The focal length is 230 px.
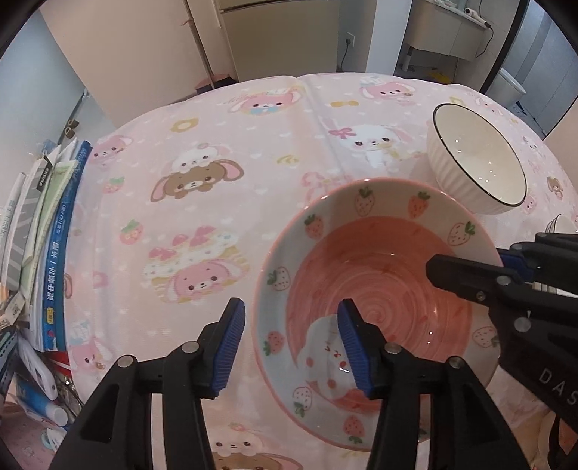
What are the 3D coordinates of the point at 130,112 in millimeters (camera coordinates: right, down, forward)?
(-1100, -868, 1143)

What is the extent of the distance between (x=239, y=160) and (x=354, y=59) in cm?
145.8

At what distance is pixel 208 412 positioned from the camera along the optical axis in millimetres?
130

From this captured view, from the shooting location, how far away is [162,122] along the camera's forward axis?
24.5 centimetres

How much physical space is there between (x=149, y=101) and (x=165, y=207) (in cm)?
151.9

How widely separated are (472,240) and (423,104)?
0.251m

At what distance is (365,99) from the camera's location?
0.239 meters

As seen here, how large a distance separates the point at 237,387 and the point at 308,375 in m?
0.075

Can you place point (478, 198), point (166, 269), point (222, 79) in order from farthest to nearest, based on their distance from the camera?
1. point (222, 79)
2. point (166, 269)
3. point (478, 198)

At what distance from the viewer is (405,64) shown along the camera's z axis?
4.477 feet

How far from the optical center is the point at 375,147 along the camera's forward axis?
209 mm

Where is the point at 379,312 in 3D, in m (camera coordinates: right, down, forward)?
(0.056, 0.047, 0.128)

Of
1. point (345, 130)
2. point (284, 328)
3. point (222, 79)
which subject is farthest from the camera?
point (222, 79)

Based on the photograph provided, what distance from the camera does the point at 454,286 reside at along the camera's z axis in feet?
0.294

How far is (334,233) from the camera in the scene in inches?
4.56

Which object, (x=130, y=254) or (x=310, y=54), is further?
(x=310, y=54)

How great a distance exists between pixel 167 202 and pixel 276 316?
0.540ft

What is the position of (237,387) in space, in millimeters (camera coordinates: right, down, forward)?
(-38, 111, 138)

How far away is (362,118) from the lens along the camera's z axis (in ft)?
0.740

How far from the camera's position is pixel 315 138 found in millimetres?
212

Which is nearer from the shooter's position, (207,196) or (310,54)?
(207,196)

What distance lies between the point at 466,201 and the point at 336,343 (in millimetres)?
152

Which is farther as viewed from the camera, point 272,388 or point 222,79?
point 222,79
